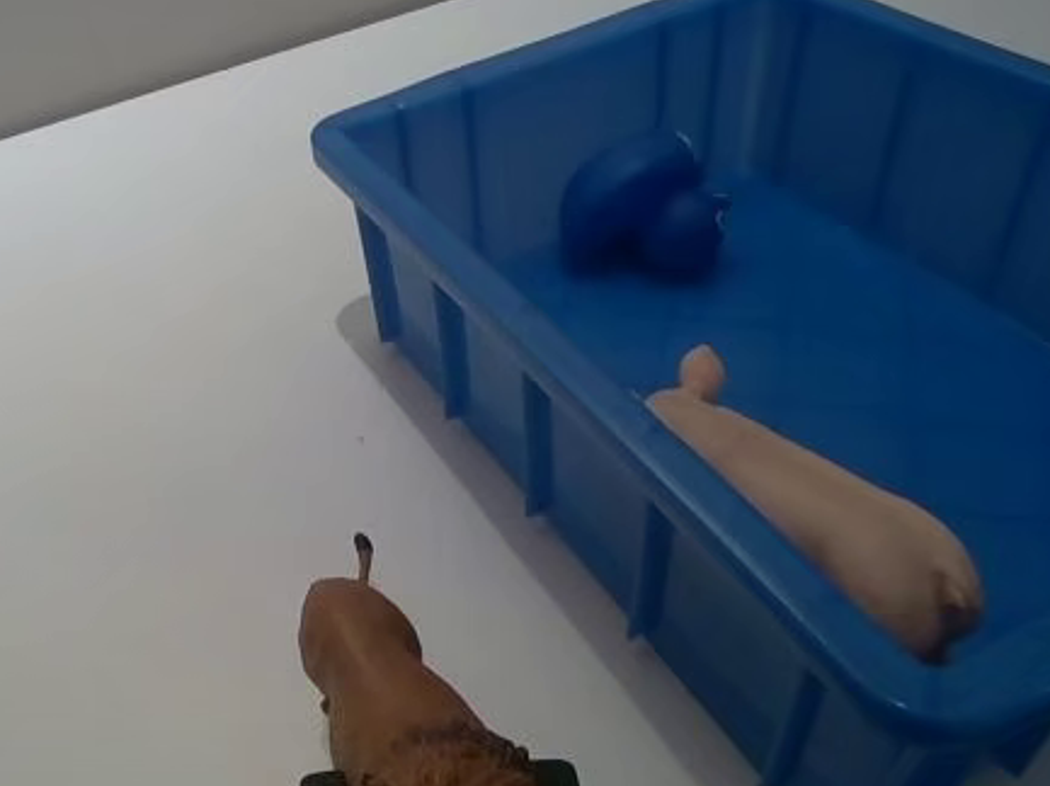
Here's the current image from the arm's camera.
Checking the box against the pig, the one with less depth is the pig.
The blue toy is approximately 5.1 centimeters in width.
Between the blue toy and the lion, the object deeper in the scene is the blue toy.
